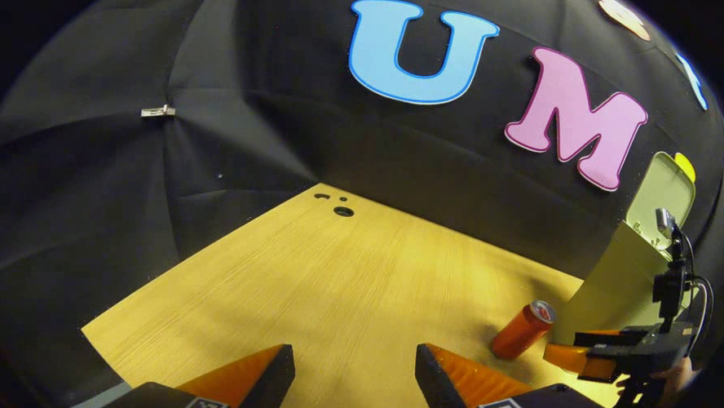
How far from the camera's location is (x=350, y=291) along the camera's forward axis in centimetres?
39.7

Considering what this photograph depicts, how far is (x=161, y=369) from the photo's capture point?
0.165 meters

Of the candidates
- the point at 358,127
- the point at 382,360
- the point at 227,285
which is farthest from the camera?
the point at 358,127

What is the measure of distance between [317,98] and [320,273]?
492 mm

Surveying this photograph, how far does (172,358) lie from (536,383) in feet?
1.720

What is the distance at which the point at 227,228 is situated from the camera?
72.8 centimetres

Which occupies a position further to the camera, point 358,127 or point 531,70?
point 358,127

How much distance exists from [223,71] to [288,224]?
1.728ft

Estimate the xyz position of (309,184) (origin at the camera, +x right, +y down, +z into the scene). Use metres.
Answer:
(-0.156, -0.070, 0.768)

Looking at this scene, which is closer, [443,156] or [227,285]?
[227,285]

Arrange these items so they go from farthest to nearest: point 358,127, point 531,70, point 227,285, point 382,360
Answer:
point 358,127 → point 531,70 → point 227,285 → point 382,360

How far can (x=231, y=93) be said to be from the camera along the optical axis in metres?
0.613

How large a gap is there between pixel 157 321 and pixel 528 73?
84.3 centimetres

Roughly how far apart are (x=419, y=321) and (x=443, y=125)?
1.561ft

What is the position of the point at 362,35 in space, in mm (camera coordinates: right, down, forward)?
(6, -461, 503)

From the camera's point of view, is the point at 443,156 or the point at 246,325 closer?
the point at 246,325

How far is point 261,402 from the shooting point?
0.077 meters

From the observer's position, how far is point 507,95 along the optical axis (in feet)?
1.573

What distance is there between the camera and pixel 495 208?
2.017ft

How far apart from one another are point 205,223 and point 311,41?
65.8 centimetres

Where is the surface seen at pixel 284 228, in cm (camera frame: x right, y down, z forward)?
(-16.3, 5.8, 53.1)

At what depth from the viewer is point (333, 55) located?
549 mm

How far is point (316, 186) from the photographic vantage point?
80.5cm
